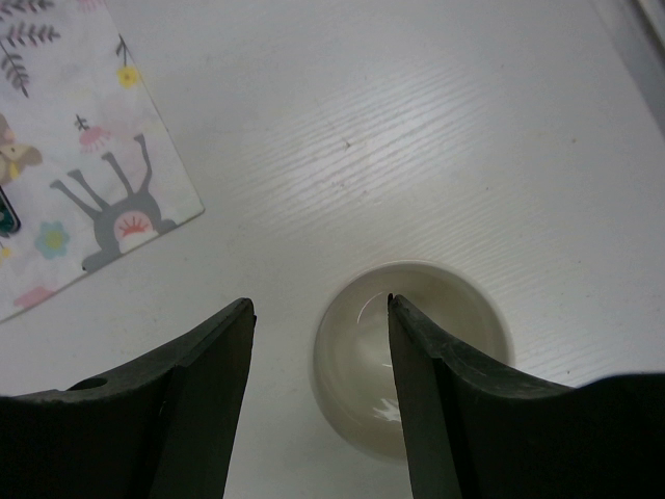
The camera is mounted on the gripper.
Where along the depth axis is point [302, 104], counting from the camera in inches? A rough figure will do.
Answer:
Judging by eye, point [302, 104] is 10 in from the camera.
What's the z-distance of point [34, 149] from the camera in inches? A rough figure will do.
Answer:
Along the camera's viewing axis, point [34, 149] is 11 in out.
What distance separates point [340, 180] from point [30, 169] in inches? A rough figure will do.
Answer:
The straight-line distance between point [340, 180] and point [30, 169] is 8 in.
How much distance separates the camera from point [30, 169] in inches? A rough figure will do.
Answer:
In camera coordinates, point [30, 169] has a depth of 11 in.
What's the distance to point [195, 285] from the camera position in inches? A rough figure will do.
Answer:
The camera sees point [195, 285] at a depth of 10 in.
